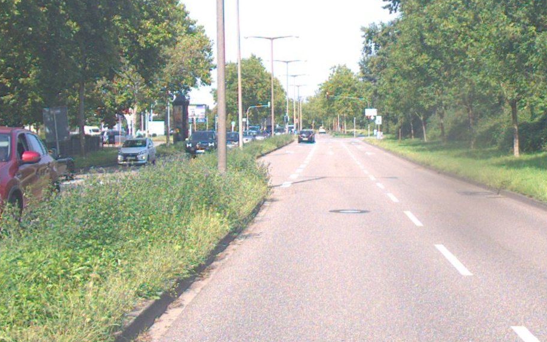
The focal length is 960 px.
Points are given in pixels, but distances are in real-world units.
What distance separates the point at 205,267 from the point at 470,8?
38740 mm

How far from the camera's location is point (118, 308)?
6.83 metres

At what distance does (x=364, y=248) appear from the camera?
518 inches

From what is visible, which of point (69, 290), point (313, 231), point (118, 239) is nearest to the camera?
point (69, 290)

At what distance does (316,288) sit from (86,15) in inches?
1371

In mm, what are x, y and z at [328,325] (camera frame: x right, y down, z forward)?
(453, 1201, 7894)

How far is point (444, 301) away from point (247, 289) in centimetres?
198

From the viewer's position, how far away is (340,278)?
1038cm

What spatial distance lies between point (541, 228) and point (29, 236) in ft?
30.3

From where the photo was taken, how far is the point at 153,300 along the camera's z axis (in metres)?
8.18

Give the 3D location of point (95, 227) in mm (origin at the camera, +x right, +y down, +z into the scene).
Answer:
(-1724, 524, 9574)

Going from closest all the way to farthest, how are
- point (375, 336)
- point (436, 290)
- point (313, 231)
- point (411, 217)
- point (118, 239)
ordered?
point (375, 336) → point (436, 290) → point (118, 239) → point (313, 231) → point (411, 217)

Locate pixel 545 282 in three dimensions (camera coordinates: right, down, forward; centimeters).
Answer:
(286, 112, 999)

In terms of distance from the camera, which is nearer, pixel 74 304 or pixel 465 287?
pixel 74 304

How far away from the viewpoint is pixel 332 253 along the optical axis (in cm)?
1258

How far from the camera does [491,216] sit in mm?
18570

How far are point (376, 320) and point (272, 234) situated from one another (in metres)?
7.03

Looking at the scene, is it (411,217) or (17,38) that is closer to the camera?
(411,217)

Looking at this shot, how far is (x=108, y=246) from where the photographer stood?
30.5 ft

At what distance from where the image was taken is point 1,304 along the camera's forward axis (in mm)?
5983

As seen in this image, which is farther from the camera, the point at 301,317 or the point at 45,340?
the point at 301,317

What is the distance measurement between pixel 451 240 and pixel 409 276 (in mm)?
3852

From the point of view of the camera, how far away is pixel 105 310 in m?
6.65
